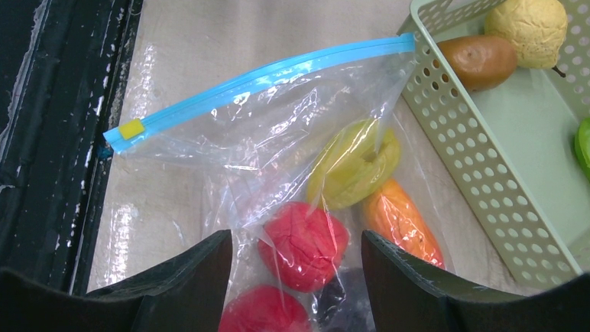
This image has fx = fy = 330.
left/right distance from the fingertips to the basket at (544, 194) Right: 0.267 m.
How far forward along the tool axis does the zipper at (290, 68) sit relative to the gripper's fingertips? 0.120 m.
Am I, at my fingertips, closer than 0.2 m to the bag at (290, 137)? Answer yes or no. Yes.
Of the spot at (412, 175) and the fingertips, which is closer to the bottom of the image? The fingertips.
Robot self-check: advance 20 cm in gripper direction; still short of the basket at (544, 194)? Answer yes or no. No.
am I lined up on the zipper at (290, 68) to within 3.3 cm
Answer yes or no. Yes.
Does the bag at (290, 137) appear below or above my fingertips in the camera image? Above.
